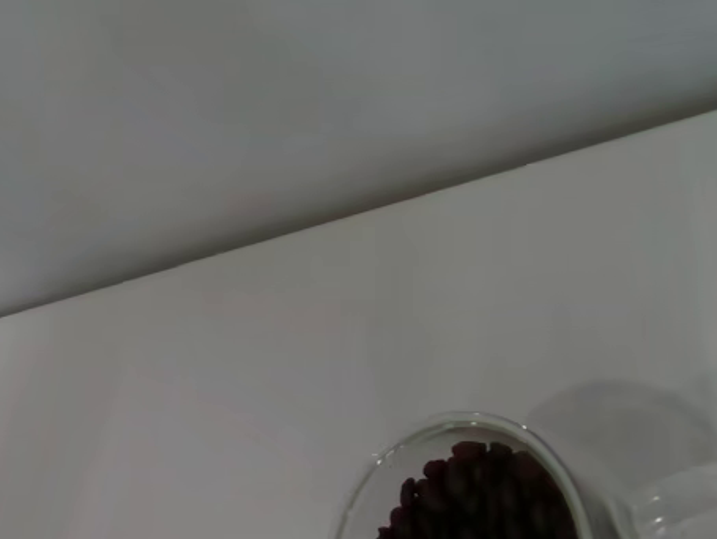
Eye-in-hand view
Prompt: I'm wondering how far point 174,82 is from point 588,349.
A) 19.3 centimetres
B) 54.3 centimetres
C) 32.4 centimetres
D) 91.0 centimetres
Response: A

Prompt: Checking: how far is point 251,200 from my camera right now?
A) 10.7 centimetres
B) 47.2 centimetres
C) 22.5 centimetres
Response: B

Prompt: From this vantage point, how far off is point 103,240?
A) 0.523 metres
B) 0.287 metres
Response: A

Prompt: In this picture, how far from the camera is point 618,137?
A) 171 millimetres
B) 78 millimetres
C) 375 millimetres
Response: C

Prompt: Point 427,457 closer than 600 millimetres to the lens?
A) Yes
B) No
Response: A

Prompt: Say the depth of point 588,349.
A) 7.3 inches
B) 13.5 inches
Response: B

